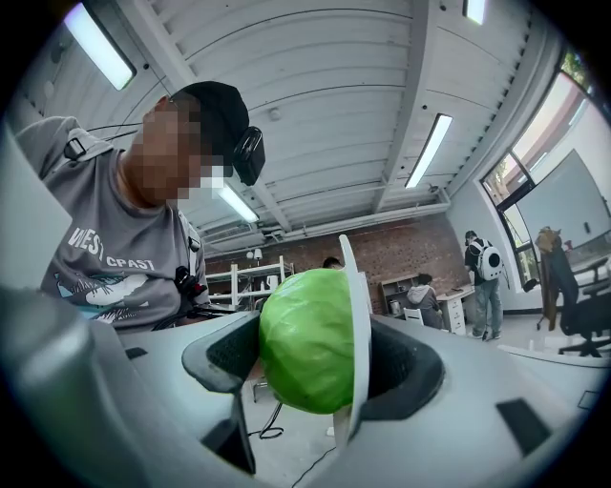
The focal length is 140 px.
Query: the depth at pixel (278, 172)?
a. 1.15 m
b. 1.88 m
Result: b
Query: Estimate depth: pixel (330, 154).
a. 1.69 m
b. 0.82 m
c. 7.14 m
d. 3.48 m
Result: a
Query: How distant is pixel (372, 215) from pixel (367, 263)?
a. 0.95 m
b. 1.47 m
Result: a
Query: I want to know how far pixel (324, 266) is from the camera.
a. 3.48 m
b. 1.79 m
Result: b
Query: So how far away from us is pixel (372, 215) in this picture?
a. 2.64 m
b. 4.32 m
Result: a
